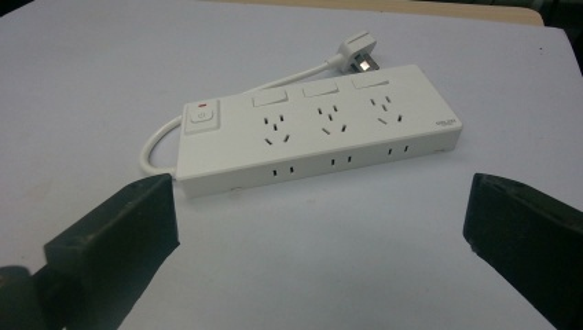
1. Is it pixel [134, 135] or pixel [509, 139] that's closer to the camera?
Pixel [509, 139]
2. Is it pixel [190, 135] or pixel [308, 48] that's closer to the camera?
Pixel [190, 135]
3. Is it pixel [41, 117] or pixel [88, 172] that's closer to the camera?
Pixel [88, 172]
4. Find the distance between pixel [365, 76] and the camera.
10.4 inches
